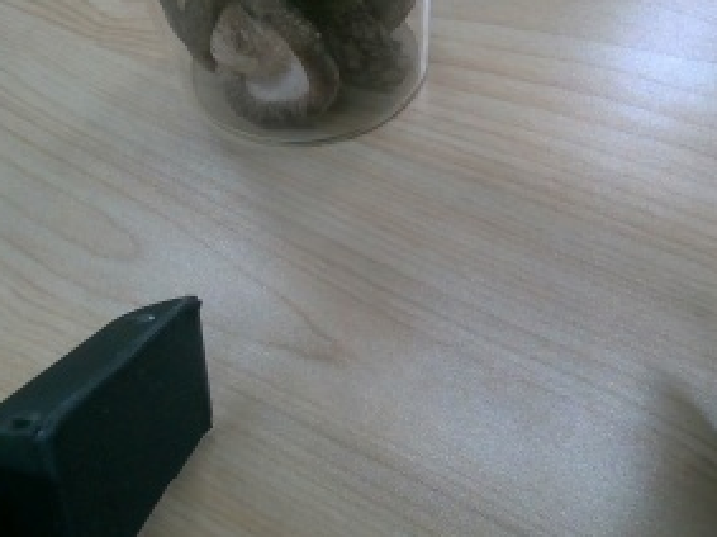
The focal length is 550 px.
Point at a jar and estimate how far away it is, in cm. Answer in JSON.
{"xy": [297, 44], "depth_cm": 11.3}
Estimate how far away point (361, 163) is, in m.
0.129
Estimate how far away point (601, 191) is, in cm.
12.6
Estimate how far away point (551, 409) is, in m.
0.101
